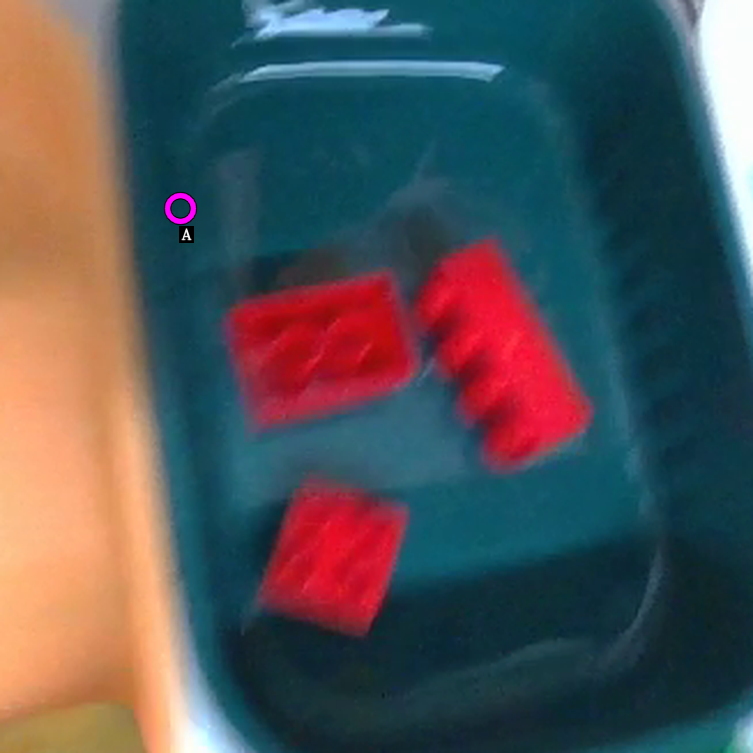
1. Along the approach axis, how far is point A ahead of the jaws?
About 0.205 m, forward only.
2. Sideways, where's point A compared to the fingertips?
My estimate is 0.098 m left.
